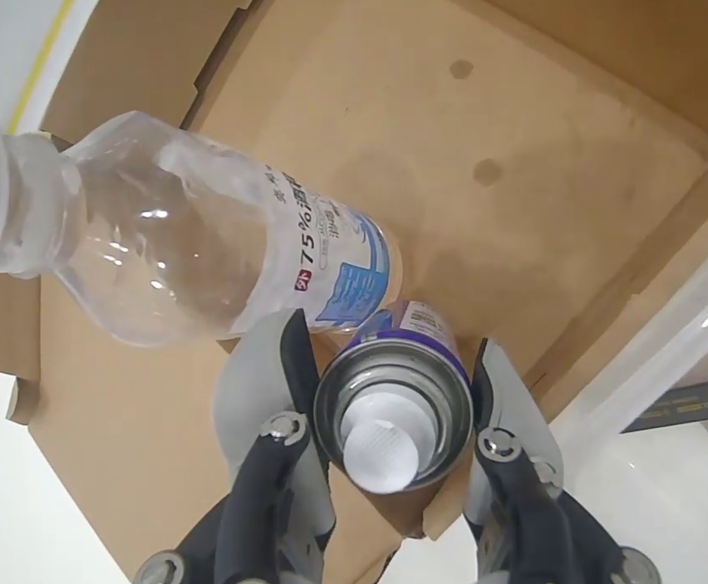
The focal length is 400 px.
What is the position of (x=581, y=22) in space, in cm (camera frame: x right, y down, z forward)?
(9.9, -12.0, 17.5)

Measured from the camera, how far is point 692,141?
0.169 m

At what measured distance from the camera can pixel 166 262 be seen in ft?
0.351

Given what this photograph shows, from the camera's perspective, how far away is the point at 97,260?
0.099 m

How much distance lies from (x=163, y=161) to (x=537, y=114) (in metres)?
0.176

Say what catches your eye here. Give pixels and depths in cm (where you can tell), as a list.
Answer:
- box (491,96): 21.0 cm
- spray can (403,333): 11.4 cm
- clear plastic bottle (201,237)

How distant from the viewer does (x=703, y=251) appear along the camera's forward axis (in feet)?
0.358

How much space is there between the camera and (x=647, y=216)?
17.5 cm

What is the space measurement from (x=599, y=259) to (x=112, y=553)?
422 millimetres

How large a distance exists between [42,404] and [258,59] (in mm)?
338

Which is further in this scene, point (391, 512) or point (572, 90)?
point (572, 90)

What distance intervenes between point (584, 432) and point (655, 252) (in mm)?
106

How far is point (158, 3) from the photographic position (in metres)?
0.254

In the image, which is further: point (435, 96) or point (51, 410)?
point (51, 410)

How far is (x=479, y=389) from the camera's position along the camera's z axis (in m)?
0.114

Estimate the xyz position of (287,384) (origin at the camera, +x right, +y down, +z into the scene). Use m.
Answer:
(-0.018, 0.025, 0.109)

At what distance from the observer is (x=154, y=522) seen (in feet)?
0.909

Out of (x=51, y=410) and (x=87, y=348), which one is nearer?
(x=87, y=348)
